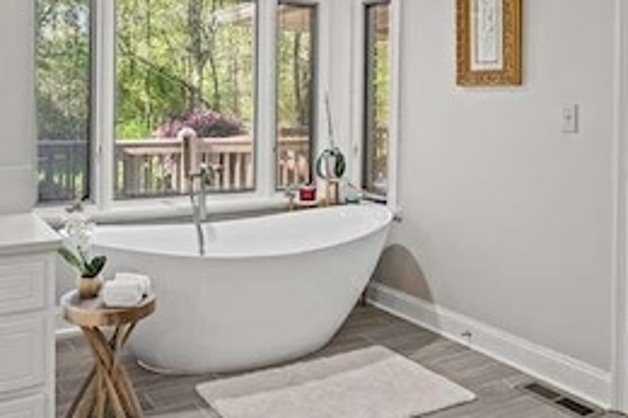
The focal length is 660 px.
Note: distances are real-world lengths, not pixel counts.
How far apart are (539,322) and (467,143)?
983 millimetres

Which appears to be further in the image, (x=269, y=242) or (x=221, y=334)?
(x=269, y=242)

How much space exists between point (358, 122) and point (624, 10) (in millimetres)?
2044

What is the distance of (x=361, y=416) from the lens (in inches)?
115

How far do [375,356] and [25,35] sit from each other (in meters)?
2.31

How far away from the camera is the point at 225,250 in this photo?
12.8 ft

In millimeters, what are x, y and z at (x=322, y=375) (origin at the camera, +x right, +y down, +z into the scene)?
(26, 768, 3303)

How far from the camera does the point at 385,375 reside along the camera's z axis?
11.0ft

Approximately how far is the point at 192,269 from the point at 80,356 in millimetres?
910

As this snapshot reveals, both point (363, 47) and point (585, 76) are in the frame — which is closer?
point (585, 76)

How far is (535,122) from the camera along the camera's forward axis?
10.8 feet

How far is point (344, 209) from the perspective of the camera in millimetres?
4304

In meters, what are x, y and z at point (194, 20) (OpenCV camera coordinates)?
(-0.79, -1.25, 4.15)

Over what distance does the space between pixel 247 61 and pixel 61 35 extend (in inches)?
49.6

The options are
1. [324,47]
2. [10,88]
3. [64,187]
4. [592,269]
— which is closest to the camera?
[10,88]

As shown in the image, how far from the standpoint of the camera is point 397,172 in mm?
4214

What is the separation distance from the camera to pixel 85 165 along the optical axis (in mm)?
3845

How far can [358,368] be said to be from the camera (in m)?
3.41

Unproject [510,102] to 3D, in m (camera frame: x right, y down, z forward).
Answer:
(1.00, -0.57, 3.42)

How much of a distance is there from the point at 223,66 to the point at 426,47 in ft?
4.43

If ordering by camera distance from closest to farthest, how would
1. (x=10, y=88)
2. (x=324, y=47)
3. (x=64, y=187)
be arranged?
(x=10, y=88) → (x=64, y=187) → (x=324, y=47)

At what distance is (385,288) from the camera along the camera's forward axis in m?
4.40
